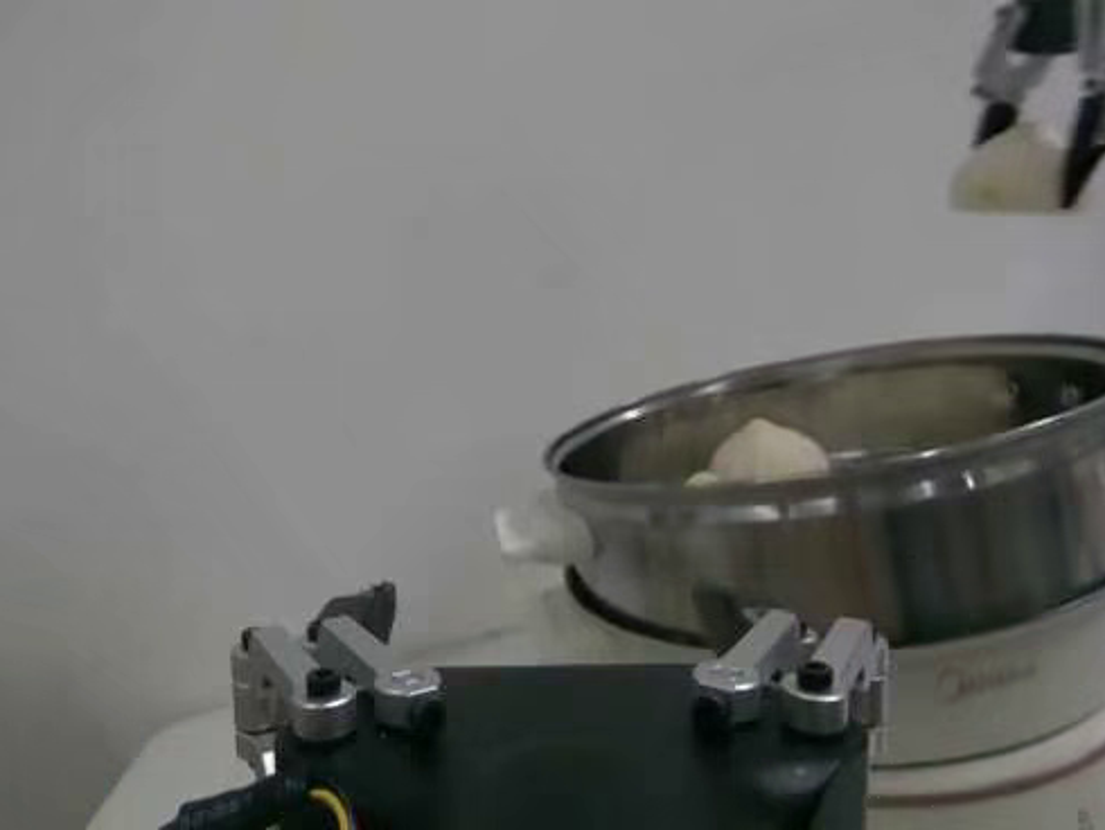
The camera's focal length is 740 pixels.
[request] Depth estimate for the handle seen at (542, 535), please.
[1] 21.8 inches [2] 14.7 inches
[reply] [2]
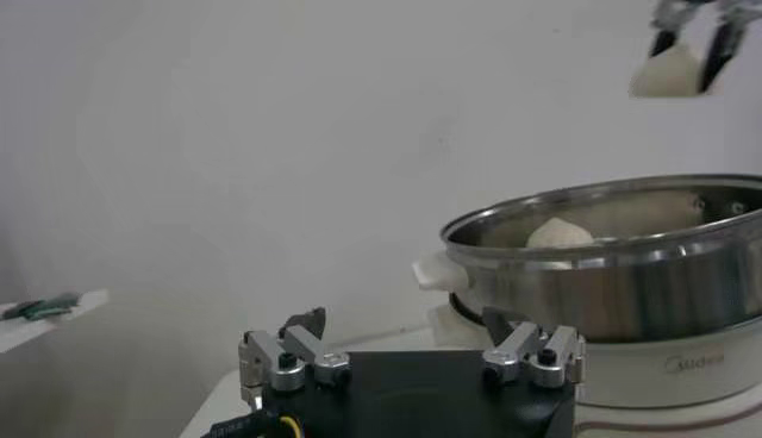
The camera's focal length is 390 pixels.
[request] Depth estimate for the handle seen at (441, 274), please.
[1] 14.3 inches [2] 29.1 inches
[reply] [1]
